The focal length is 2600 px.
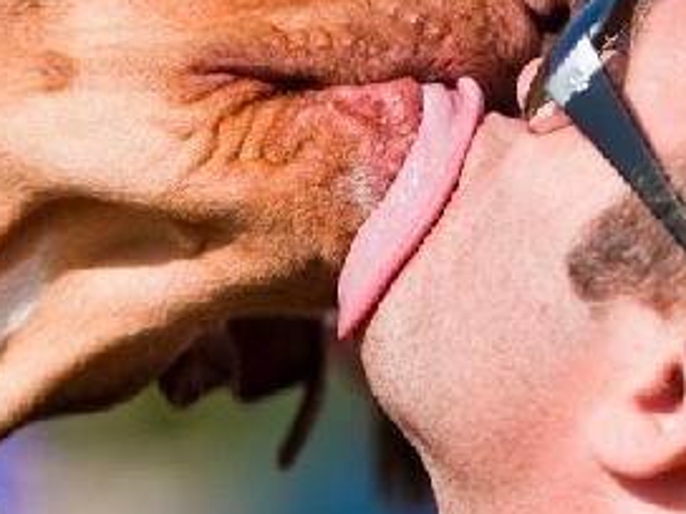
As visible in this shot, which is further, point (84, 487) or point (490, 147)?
point (84, 487)

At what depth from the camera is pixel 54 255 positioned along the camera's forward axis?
11.8 ft

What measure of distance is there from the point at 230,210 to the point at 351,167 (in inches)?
6.9

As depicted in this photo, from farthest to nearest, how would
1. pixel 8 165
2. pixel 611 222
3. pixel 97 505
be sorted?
pixel 97 505, pixel 8 165, pixel 611 222

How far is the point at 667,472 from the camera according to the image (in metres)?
2.84

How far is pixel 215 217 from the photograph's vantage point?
342cm

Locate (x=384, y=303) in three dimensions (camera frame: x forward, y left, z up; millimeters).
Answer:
(3110, -49, -55)

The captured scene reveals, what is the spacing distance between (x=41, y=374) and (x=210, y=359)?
45cm

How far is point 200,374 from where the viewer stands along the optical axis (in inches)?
154

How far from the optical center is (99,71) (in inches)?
139

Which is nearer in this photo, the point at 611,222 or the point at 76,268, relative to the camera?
the point at 611,222

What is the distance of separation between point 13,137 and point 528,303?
36.3 inches

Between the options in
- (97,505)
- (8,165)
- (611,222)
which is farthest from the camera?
(97,505)

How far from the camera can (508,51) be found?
11.1ft

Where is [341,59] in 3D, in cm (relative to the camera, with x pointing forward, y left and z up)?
(340, 0, 26)

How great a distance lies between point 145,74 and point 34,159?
195mm

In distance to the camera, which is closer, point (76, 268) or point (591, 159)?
point (591, 159)

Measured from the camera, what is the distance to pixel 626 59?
10.2 ft

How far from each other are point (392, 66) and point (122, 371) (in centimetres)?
60

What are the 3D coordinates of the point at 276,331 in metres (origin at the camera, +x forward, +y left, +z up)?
(4.04, 0.10, -0.12)

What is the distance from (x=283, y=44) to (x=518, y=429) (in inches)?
28.6

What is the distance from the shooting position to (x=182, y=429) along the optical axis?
467 inches

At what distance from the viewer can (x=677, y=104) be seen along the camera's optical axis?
2993 millimetres
